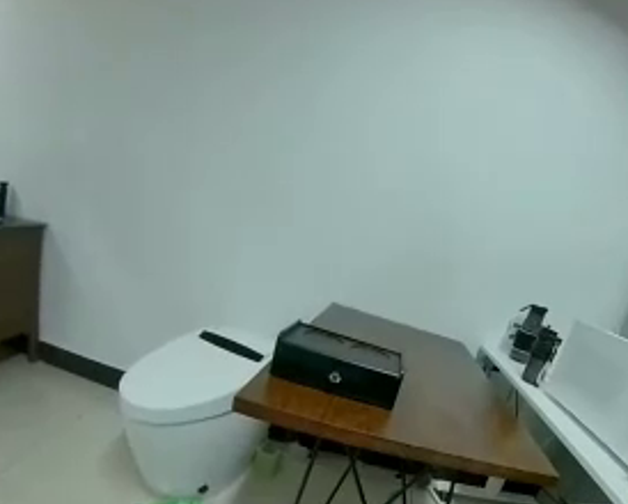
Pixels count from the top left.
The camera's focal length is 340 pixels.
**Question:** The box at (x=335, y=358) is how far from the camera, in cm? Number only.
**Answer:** 59.1

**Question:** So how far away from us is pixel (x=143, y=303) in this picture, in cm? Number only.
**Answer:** 167.1

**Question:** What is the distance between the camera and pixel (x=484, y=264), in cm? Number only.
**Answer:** 131.7

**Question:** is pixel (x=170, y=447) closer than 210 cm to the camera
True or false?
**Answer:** true

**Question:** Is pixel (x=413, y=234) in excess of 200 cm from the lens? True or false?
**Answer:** false

